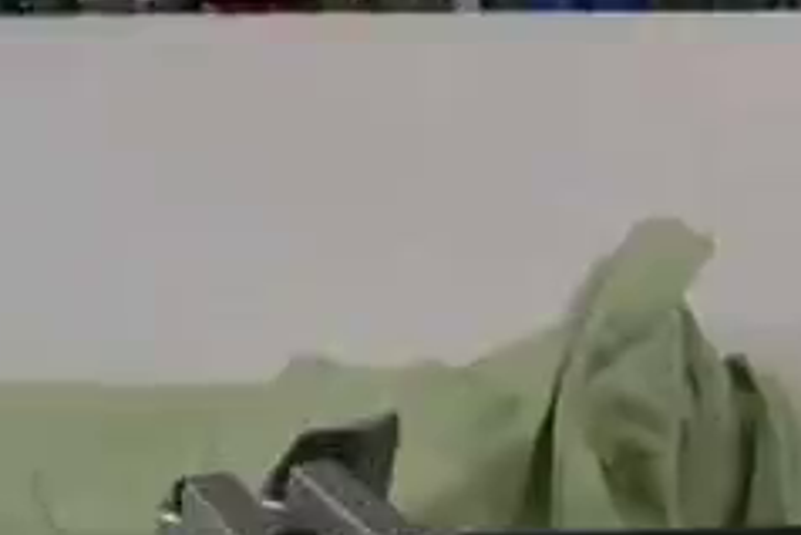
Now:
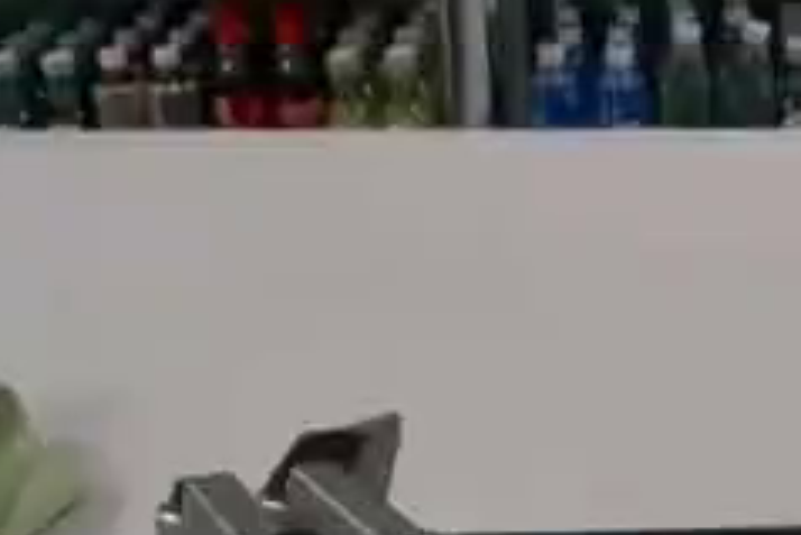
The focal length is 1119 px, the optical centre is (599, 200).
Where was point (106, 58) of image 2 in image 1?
out of view
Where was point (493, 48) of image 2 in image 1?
out of view
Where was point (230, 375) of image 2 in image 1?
[233, 239]
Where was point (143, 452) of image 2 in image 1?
[149, 310]
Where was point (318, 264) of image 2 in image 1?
[316, 137]
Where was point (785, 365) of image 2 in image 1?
[783, 228]
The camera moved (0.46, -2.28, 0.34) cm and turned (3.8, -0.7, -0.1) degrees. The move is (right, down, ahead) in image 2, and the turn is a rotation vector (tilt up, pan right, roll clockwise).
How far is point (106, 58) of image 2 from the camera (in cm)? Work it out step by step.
In image 1: out of view, so can't triangulate
Estimated depth ≈ 137.4 cm
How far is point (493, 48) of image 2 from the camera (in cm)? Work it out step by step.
In image 1: out of view, so can't triangulate
Estimated depth ≈ 129.1 cm
